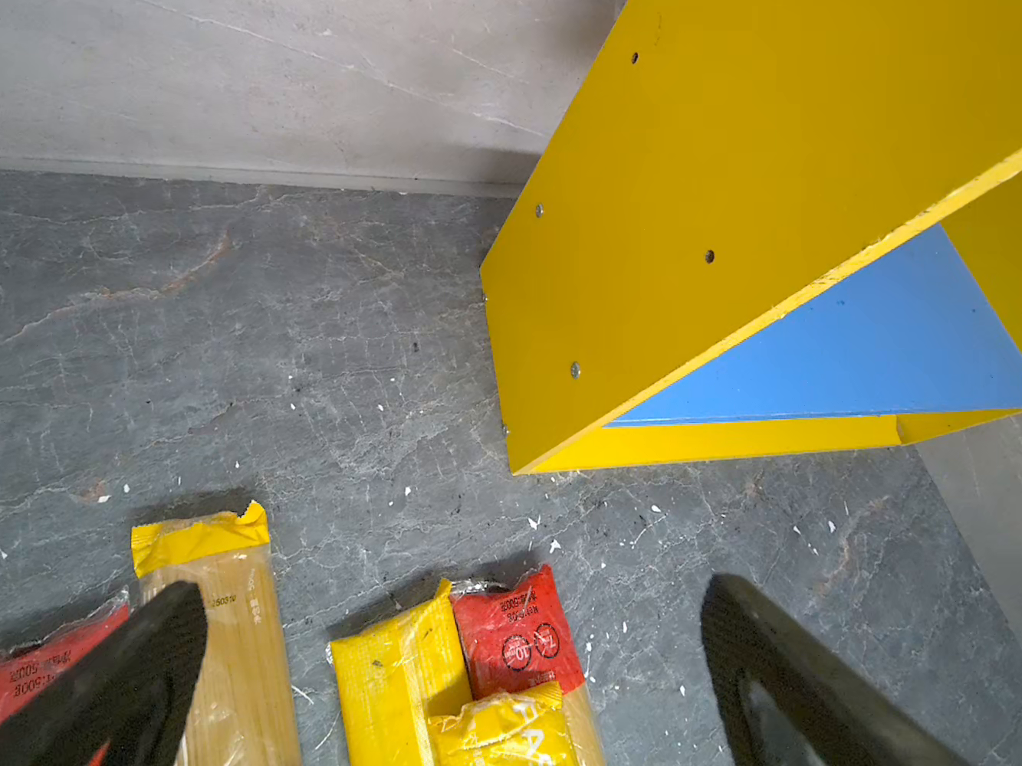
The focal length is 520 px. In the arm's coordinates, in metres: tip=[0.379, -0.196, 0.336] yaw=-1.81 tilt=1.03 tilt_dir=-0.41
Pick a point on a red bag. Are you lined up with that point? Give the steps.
Red bag: at (511, 625)
Going straight down, the gripper lands at: (324, 645)
Gap right in the picture: about 0.128 m
Gap up in the picture: about 0.011 m
Picture right, in the arm's axes = (cos(yaw), sin(yaw)) = (cos(-1.81), sin(-1.81)) = (-0.237, -0.972)
Picture up, in the arm's axes = (-sin(yaw), cos(yaw)) = (0.972, -0.237)
Move = gap right * picture right + gap up * picture up = 0.128 * (-0.237, -0.972) + 0.011 * (0.972, -0.237) = (-0.020, -0.127) m
Target = tip + move = (0.379, -0.196) + (-0.020, -0.127) = (0.359, -0.323) m
Distance to move = sqrt((-0.020)^2 + (-0.127)^2) = 0.129 m
Lined up (within 0.02 m)? 0.129 >= 0.02, so no
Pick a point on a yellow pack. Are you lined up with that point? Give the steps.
Yellow pack: at (506, 753)
Going straight down, the gripper lands at: (324, 645)
Gap right in the picture: about 0.113 m
Gap up in the picture: about -0.054 m
Picture right, in the arm's axes = (cos(yaw), sin(yaw)) = (cos(-1.81), sin(-1.81)) = (-0.237, -0.972)
Picture up, in the arm's axes = (-sin(yaw), cos(yaw)) = (0.972, -0.237)
Move = gap right * picture right + gap up * picture up = 0.113 * (-0.237, -0.972) + (-0.054) * (0.972, -0.237) = (-0.079, -0.097) m
Target = tip + move = (0.379, -0.196) + (-0.079, -0.097) = (0.300, -0.293) m
Distance to move = sqrt((-0.079)^2 + (-0.097)^2) = 0.125 m
Lined up (within 0.02 m)? 0.125 >= 0.02, so no
